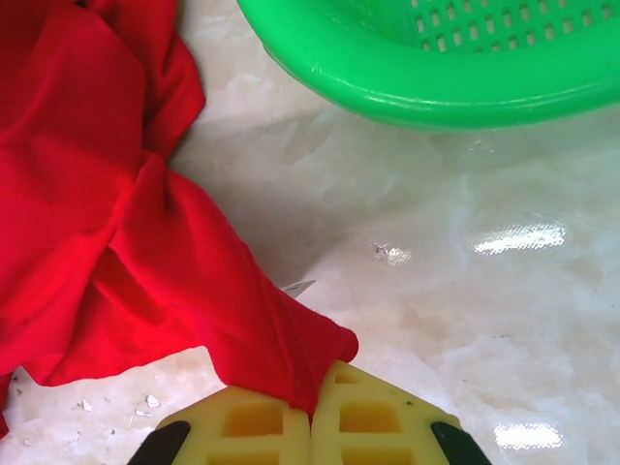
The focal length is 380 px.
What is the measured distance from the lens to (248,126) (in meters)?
0.195

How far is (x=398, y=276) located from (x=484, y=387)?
0.058 m

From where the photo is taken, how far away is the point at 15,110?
0.146m

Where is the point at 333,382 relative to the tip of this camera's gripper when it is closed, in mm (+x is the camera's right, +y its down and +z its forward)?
(4, -5, -15)

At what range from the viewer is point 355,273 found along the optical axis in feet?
0.583

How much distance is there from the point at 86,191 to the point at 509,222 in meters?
0.174

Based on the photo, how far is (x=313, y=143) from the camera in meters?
0.184

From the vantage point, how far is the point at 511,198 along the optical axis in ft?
0.521

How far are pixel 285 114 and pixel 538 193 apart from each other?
0.391 ft

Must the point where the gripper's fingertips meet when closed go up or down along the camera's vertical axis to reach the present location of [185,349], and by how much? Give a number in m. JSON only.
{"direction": "down", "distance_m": 0.024}

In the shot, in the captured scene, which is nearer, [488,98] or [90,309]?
[488,98]

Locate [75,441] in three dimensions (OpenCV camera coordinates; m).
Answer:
(-0.140, 0.122, 0.225)

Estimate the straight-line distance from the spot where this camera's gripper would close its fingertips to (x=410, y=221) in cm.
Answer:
9.9

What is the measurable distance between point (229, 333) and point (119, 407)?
177 millimetres

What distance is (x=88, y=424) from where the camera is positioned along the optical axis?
222 millimetres

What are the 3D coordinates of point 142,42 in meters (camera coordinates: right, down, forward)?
(-0.085, -0.099, 0.191)

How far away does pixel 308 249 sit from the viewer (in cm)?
18.5

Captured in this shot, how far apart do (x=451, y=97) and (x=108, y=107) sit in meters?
0.155

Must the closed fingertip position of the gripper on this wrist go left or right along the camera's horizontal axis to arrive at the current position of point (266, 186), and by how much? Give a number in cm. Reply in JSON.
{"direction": "left", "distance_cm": 2.2}

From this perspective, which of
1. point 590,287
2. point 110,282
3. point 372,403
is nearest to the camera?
point 372,403

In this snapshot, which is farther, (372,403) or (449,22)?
(449,22)

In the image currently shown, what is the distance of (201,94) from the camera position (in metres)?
0.200

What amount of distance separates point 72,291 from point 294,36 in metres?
0.152

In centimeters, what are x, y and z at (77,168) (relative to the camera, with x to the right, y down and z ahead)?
(-9.3, -2.7, 15.0)

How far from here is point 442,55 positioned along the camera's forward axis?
8.1 cm

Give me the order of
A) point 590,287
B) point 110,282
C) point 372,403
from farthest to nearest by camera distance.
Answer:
point 110,282 > point 590,287 > point 372,403

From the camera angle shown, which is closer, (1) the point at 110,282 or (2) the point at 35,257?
(2) the point at 35,257
